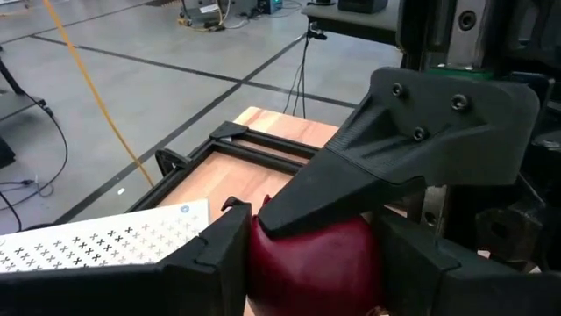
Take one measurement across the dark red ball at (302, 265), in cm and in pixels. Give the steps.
True span ≈ 3.8 cm
Endpoints: (248, 265), (379, 265)
Span in the image = 379 − 248 = 131 px
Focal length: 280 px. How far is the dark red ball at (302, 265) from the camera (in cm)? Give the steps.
Distance from the camera = focal length × true span / span in the image = 280 × 3.8 / 131 = 8.1 cm
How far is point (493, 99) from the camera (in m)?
0.080
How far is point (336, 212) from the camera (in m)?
0.082
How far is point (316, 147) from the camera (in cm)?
57.1
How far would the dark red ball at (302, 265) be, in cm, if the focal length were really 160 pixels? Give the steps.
Distance from the camera = focal length × true span / span in the image = 160 × 3.8 / 131 = 4.6 cm
